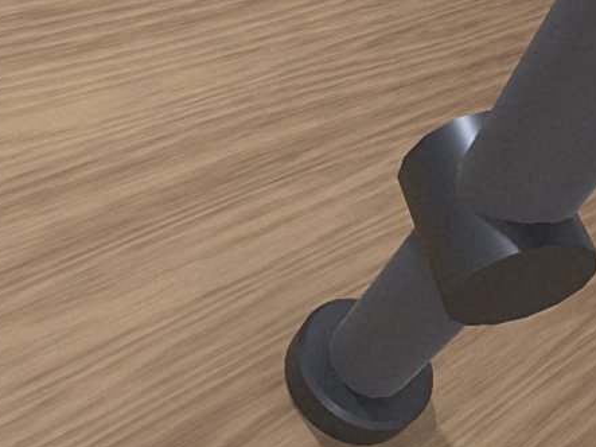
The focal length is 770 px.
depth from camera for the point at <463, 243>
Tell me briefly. About 36.8 cm.
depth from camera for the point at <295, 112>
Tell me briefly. About 69.9 cm.
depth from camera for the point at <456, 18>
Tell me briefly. About 88.0 cm.
